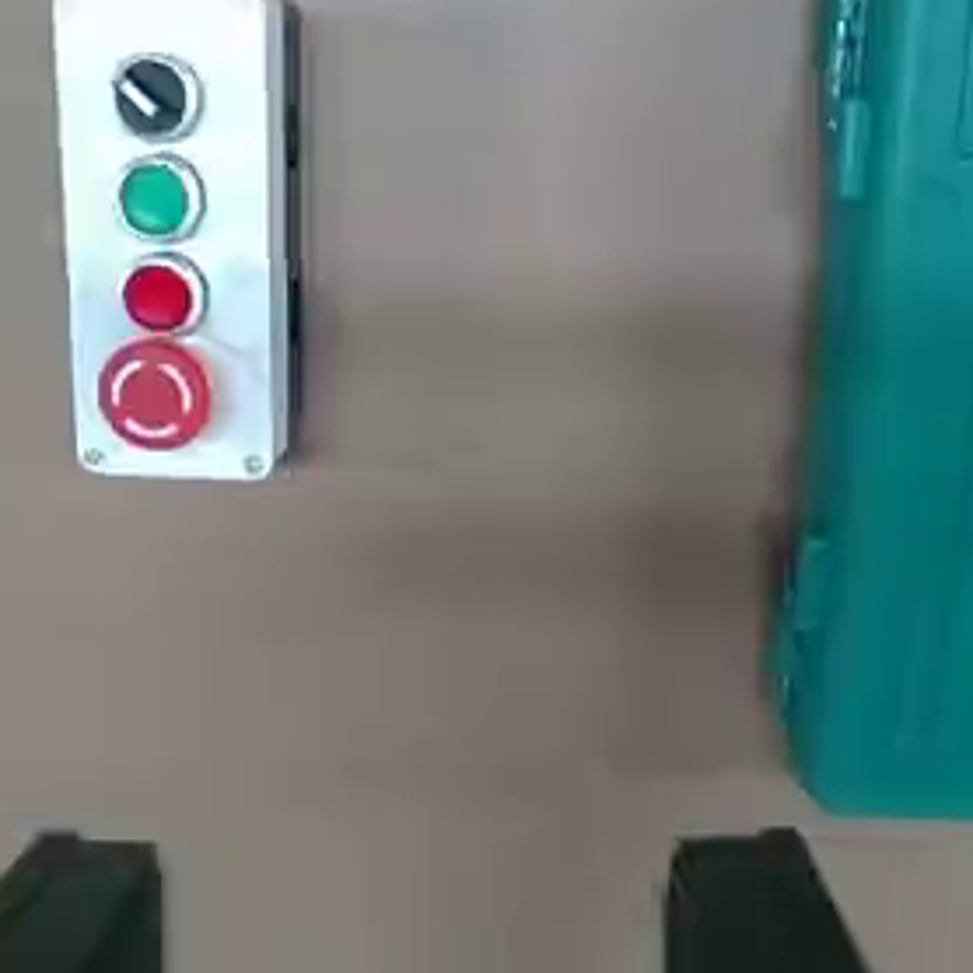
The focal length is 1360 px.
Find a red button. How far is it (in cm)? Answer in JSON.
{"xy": [152, 383], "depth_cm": 47.2}
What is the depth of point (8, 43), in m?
0.52
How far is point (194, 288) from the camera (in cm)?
46.3
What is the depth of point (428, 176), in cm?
52.5
